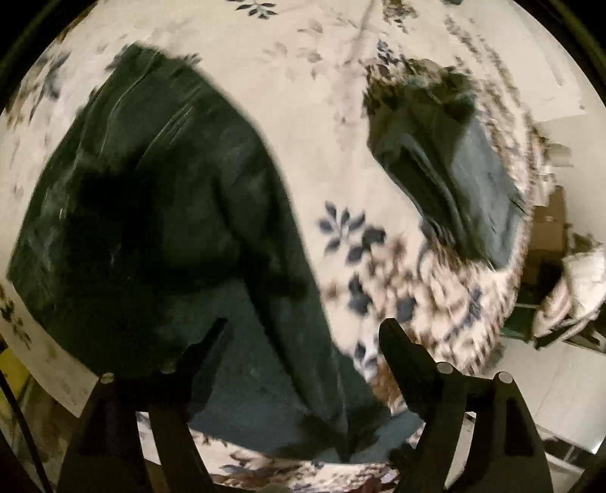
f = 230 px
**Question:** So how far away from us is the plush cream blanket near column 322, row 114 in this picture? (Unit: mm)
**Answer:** 245

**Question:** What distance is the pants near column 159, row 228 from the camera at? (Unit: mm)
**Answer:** 181

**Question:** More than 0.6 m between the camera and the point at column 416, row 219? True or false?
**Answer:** False

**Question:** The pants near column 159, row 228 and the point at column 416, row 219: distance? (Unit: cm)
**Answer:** 30.4

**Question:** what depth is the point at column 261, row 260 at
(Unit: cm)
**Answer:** 21.7

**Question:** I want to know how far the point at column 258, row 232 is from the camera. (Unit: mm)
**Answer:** 214

